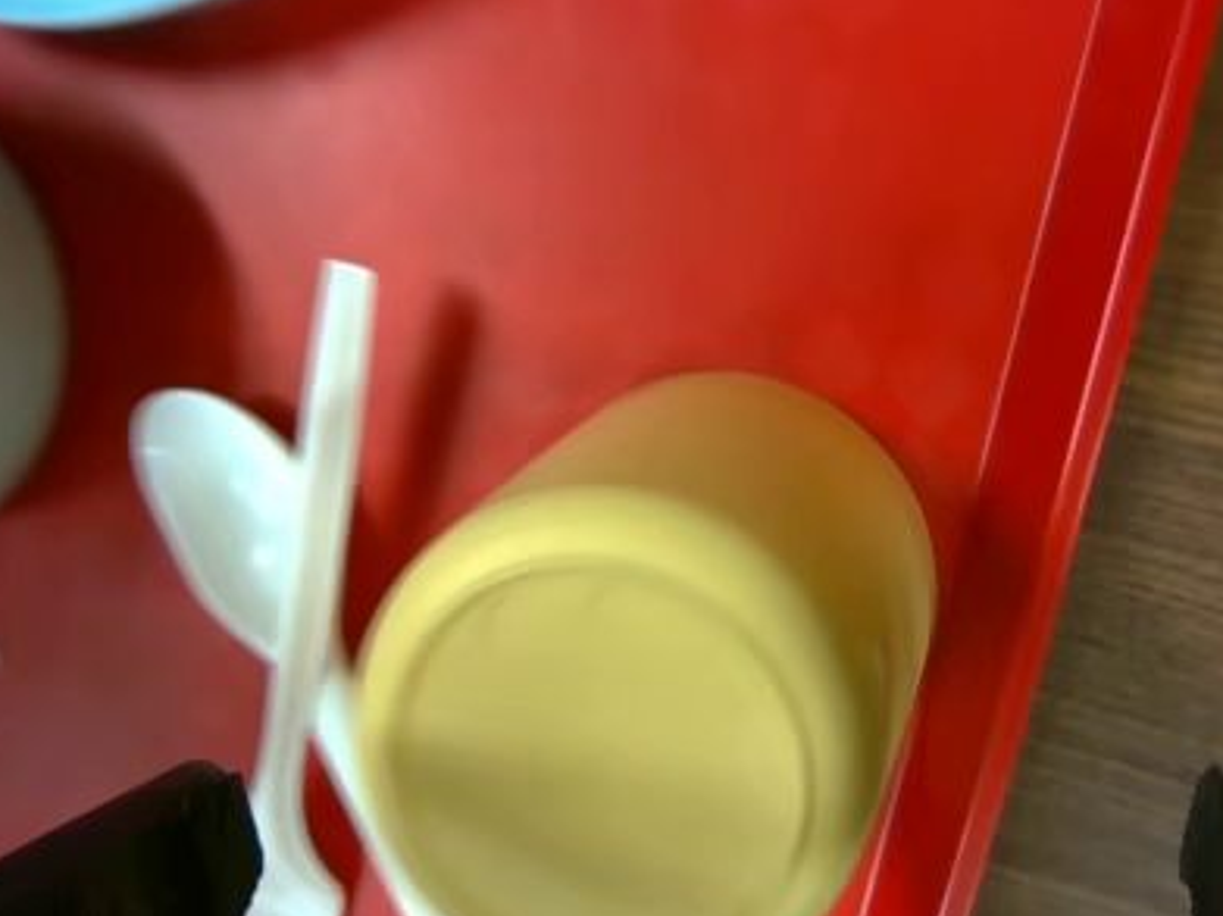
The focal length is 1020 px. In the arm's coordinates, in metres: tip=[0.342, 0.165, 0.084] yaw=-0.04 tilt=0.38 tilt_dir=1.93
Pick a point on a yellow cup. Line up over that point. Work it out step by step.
Yellow cup: pixel (649, 639)
Spot straight below the gripper: (724, 795)
Gap right in the image ≈ -0.008 m
Gap up in the image ≈ 0.016 m
Image right, in the arm's axes = (cos(yaw), sin(yaw)) = (cos(-0.04), sin(-0.04)) = (0.999, -0.040)
Image up, in the arm's axes = (-sin(yaw), cos(yaw)) = (0.040, 0.999)
Move = gap right × image right + gap up × image up = -0.008 × (0.999, -0.040) + 0.016 × (0.040, 0.999) = (-0.007, 0.016) m
Goal = tip + move = (0.342, 0.165) + (-0.007, 0.016) = (0.335, 0.181) m
Distance to move = √((-0.007)² + 0.016²) = 0.017 m
Already lined up (within 0.02 m)? 0.017 < 0.02, so yes
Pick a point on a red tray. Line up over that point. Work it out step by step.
Red tray: pixel (699, 129)
Spot straight below the gripper: (724, 795)
Gap right in the image ≈ -0.018 m
Gap up in the image ≈ 0.083 m
Image right, in the arm's axes = (cos(yaw), sin(yaw)) = (cos(-0.04), sin(-0.04)) = (0.999, -0.040)
Image up, in the arm's axes = (-sin(yaw), cos(yaw)) = (0.040, 0.999)
Move = gap right × image right + gap up × image up = -0.018 × (0.999, -0.040) + 0.083 × (0.040, 0.999) = (-0.015, 0.084) m
Goal = tip + move = (0.342, 0.165) + (-0.015, 0.084) = (0.327, 0.249) m
Distance to move = √((-0.015)² + 0.084²) = 0.085 m
Already lined up (within 0.02 m)? 0.085 ≥ 0.02, so no
